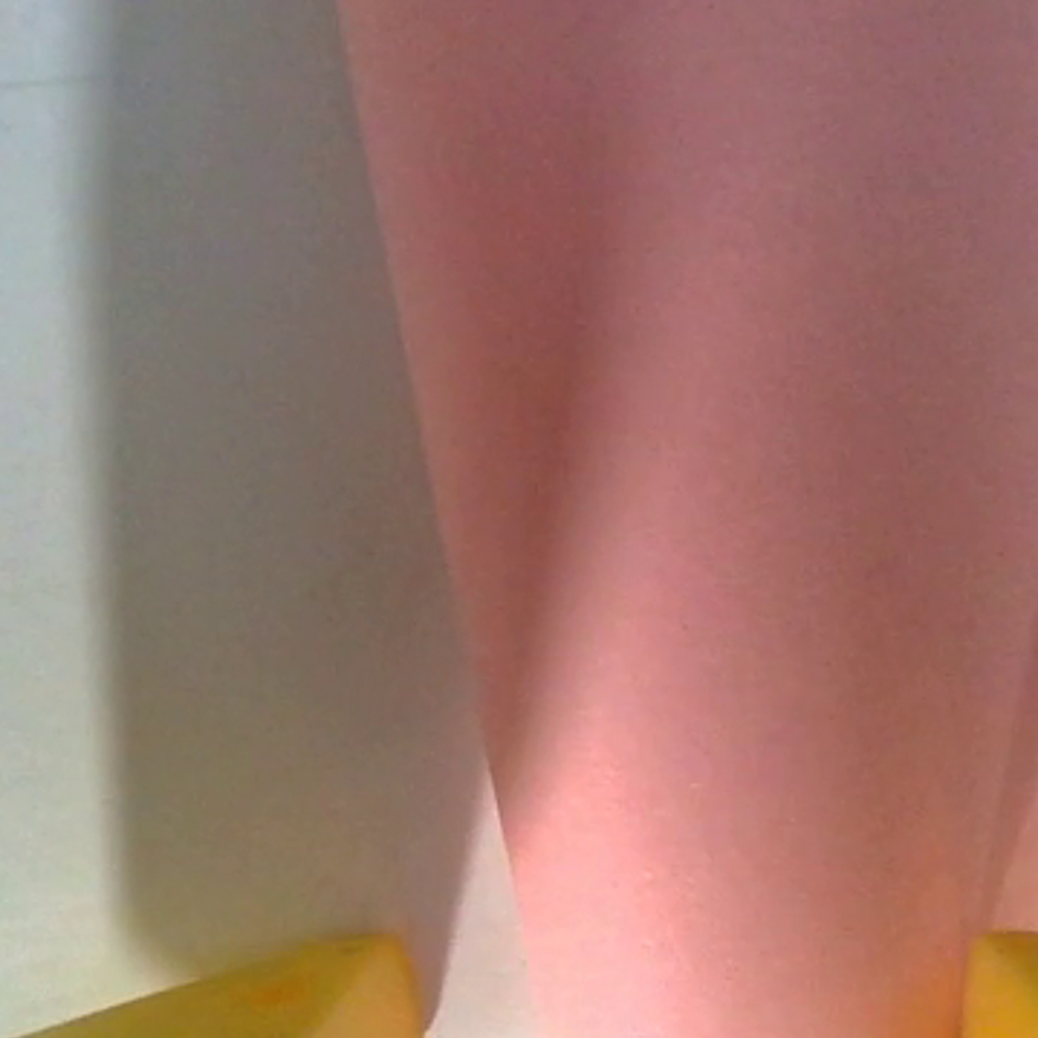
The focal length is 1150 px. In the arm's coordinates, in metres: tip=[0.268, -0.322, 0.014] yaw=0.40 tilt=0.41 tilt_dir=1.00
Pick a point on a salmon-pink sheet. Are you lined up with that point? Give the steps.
Salmon-pink sheet: pixel (877, 238)
Spot straight below the gripper: (655, 947)
Offset right in the image ≈ 0.018 m
Offset up in the image ≈ 0.060 m
Image right, in the arm's axes = (cos(yaw), sin(yaw)) = (cos(0.40), sin(0.40)) = (0.921, 0.389)
Image up, in the arm's axes = (-sin(yaw), cos(yaw)) = (-0.389, 0.921)
Move = offset right * image right + offset up * image up = 0.018 * (0.921, 0.389) + 0.060 * (-0.389, 0.921) = (-0.007, 0.062) m
Target = tip + move = (0.268, -0.322) + (-0.007, 0.062) = (0.261, -0.260) m
Distance to move = sqrt((-0.007)^2 + 0.062^2) = 0.062 m
Lined up (within 0.02 m)? 0.062 >= 0.02, so no
